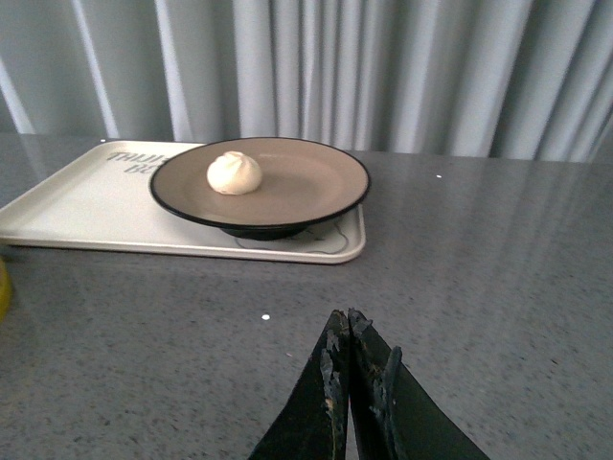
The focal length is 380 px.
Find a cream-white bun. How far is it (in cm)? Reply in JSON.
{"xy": [236, 173], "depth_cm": 40.2}
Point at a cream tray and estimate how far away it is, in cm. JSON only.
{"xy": [77, 200], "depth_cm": 45.4}
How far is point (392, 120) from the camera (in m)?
0.62
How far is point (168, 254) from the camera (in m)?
0.37
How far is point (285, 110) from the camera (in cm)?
59.2
